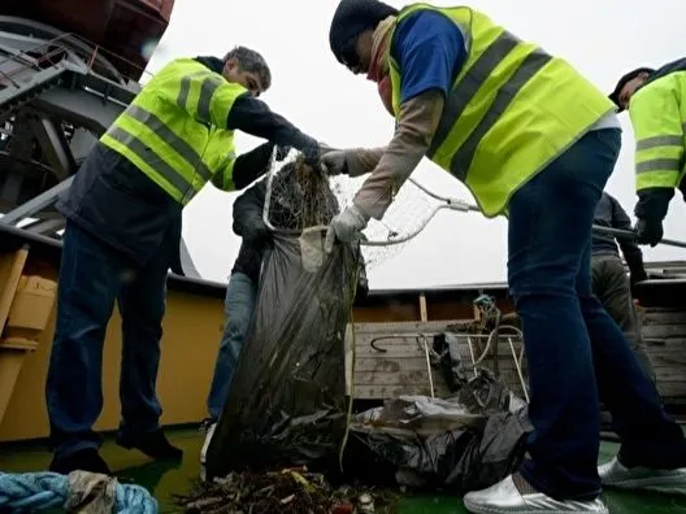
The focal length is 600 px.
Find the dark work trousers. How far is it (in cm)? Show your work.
Position in the image: (578, 334)
Endpoints: (552, 162), (599, 492)
Span in pixels = √((599 − 552)² + (492 − 162)²) = 333 px
Physical span ≈ 79.9 cm
Depth = focal length × physical span ÷ span in pixels = 600 × 79.9 ÷ 333 = 144.0 cm
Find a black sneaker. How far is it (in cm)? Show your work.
Position in the image: (152, 445)
Endpoints: (116, 438), (181, 453)
Span in pixels = √((181 − 116)² + (453 − 438)²) = 67 px
Physical span ≈ 23.7 cm
Depth = focal length × physical span ÷ span in pixels = 600 × 23.7 ÷ 67 = 212.2 cm
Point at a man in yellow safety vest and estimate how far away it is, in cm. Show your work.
Position in the image: (147, 238)
Endpoints: (57, 471), (241, 47)
Span in pixels = √((241 − 57)² + (471 − 47)²) = 462 px
Physical span ≈ 153.1 cm
Depth = focal length × physical span ÷ span in pixels = 600 × 153.1 ÷ 462 = 198.8 cm
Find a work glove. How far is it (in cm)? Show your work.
Position in the image: (346, 227)
Endpoints: (324, 248), (361, 212)
Span in pixels = √((361 − 324)² + (248 − 212)²) = 52 px
Physical span ≈ 13.8 cm
Depth = focal length × physical span ÷ span in pixels = 600 × 13.8 ÷ 52 = 159.2 cm
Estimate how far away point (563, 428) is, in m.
1.357
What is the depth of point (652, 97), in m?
1.971
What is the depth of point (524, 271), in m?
1.467
